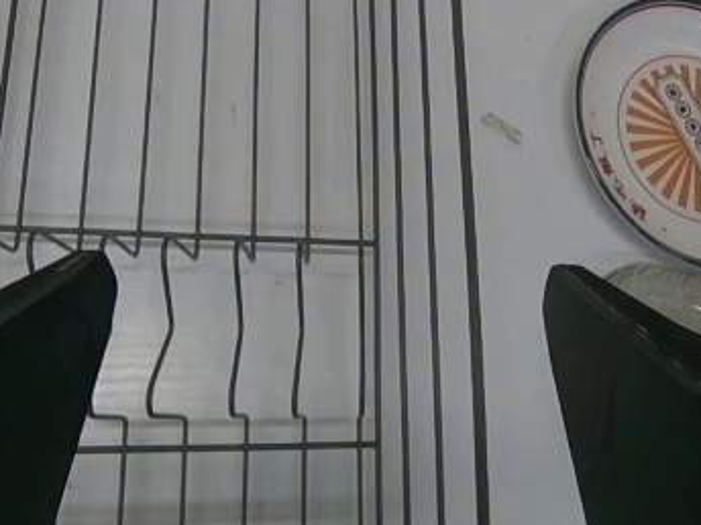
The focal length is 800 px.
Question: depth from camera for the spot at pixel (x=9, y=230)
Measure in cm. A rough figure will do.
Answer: approx. 43 centimeters

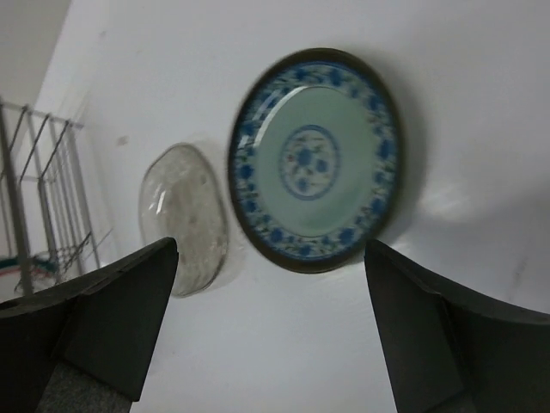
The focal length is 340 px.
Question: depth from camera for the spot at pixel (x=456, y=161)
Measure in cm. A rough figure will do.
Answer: approx. 18 centimeters

